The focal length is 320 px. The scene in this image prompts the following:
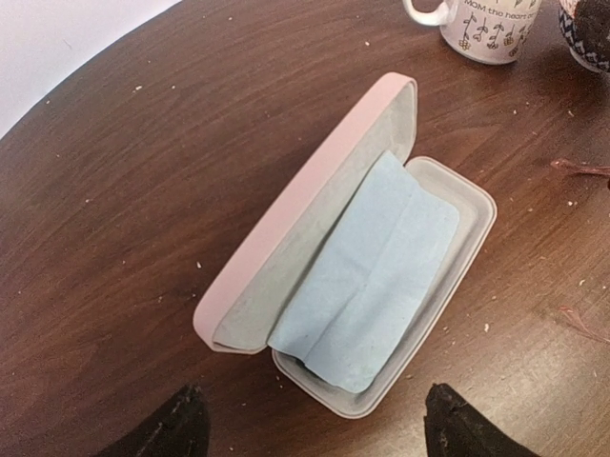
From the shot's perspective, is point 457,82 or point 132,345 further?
point 457,82

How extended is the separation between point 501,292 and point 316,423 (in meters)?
0.141

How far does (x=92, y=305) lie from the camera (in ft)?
0.714

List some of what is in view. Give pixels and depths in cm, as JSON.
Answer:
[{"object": "open case", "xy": [303, 195], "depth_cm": 12.9}, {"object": "cloth", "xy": [372, 286], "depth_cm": 18.3}]

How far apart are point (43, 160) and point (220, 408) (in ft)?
1.202

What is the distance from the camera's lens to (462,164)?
21.3 centimetres

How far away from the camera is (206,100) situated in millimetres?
271

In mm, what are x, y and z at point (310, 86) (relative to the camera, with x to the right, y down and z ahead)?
(-3, -132, 258)

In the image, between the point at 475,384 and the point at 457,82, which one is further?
the point at 457,82

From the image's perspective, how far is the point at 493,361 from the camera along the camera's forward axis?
0.166 m

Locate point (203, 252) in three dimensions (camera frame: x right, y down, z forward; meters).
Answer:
(-0.078, 0.010, 0.218)

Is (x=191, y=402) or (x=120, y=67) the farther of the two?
(x=120, y=67)

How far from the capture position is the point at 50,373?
202 millimetres

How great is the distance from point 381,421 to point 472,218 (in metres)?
0.140

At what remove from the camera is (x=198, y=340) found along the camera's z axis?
0.197 meters

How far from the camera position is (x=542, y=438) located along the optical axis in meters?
0.142

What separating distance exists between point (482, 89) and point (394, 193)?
14.9 cm

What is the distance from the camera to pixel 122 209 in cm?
24.4
